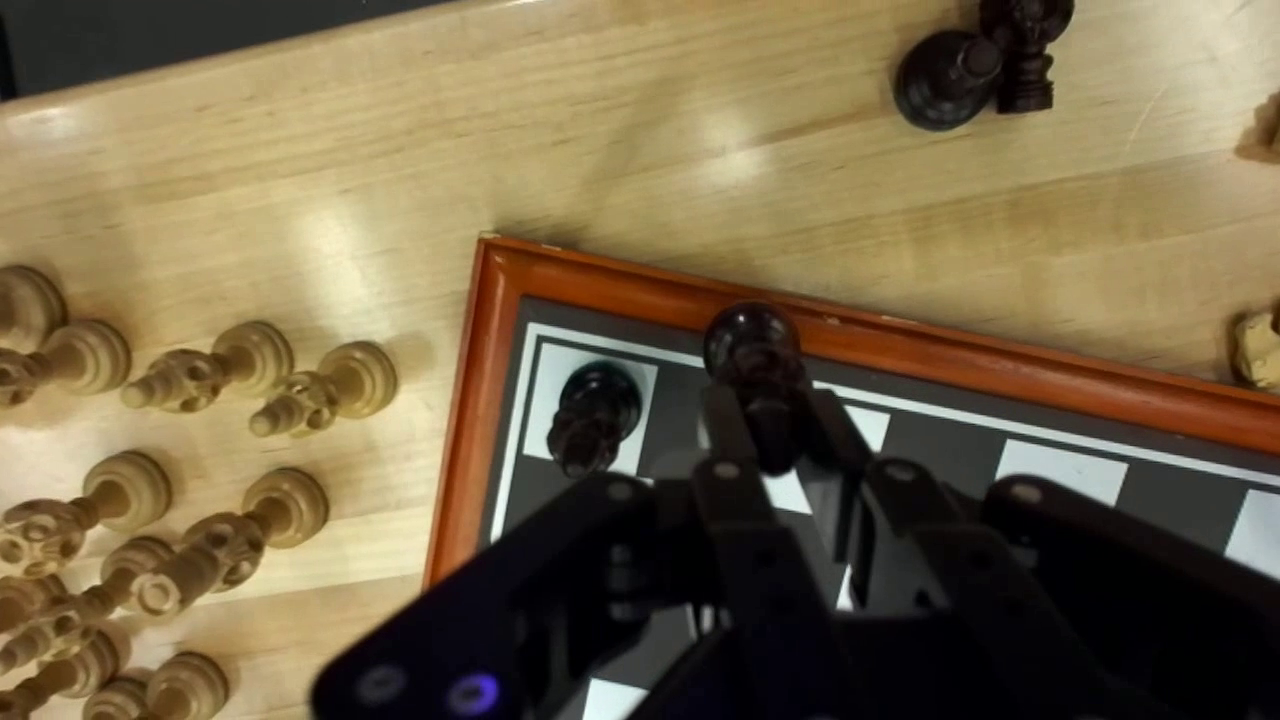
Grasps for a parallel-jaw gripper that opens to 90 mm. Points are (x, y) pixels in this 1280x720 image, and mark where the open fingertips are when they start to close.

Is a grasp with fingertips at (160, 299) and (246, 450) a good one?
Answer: Yes

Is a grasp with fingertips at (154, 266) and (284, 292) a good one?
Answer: No

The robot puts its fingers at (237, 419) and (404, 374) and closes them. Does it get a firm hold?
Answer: Yes

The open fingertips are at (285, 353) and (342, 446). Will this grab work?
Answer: Yes

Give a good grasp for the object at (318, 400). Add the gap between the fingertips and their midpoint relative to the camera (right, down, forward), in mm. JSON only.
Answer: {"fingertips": [[314, 481], [318, 311]], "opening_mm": 57, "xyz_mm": [-105, 12, 239]}

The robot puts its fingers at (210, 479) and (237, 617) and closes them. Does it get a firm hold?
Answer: Yes

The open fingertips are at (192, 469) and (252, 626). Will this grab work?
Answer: Yes

